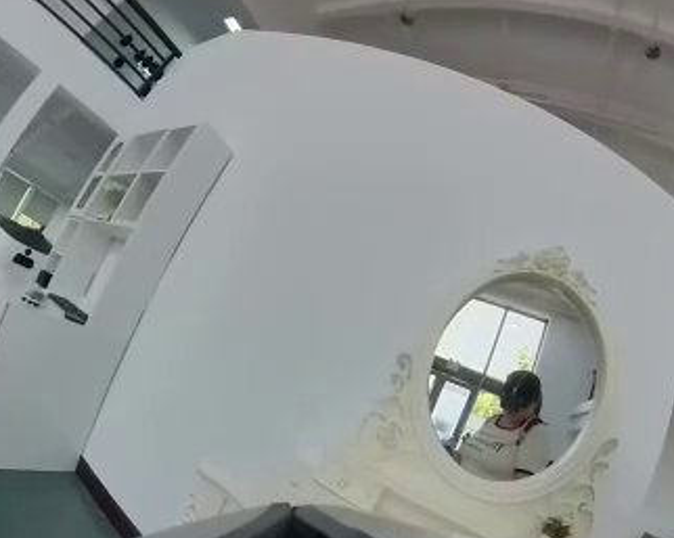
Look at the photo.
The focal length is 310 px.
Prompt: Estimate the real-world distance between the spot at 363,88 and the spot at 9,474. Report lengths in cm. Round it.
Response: 244 cm

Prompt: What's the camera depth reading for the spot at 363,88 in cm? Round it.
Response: 158 cm

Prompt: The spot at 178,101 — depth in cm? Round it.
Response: 243 cm

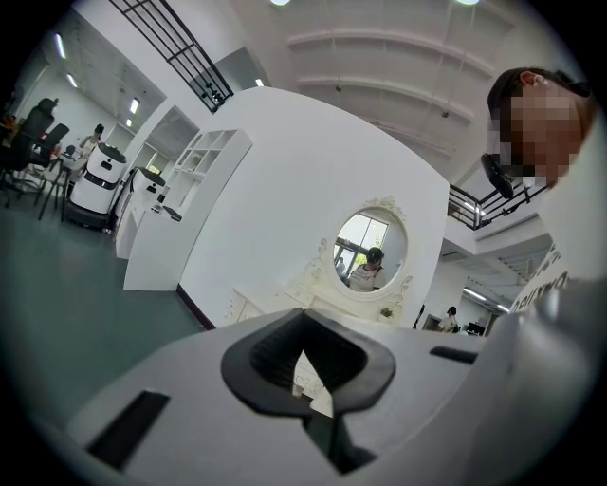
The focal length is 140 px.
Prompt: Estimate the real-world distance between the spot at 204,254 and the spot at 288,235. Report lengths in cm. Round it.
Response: 89 cm

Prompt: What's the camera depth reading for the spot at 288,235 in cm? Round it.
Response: 102 cm

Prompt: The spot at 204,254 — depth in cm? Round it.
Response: 123 cm

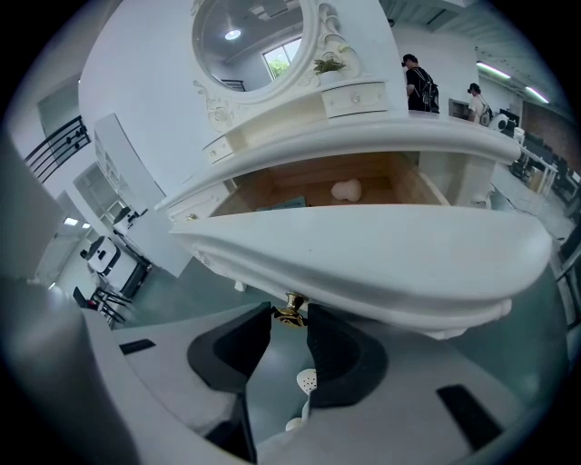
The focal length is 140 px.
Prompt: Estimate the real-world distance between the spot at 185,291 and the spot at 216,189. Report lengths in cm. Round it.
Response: 136 cm

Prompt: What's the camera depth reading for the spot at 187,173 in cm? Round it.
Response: 82 cm

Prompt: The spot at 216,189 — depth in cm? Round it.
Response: 28 cm

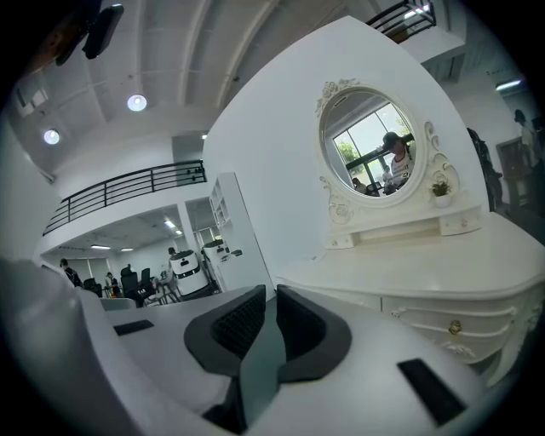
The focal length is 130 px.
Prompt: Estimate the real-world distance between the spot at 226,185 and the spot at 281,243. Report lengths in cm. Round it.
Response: 108 cm

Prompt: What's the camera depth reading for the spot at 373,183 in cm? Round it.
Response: 52 cm

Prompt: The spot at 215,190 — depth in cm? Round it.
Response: 205 cm

